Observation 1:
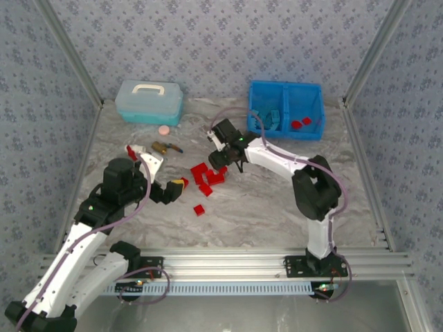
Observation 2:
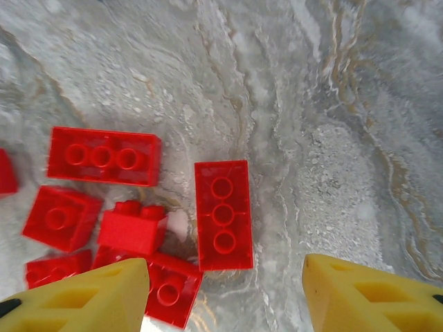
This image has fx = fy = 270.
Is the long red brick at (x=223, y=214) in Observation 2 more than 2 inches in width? No.
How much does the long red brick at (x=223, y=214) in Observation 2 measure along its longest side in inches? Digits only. 2.5
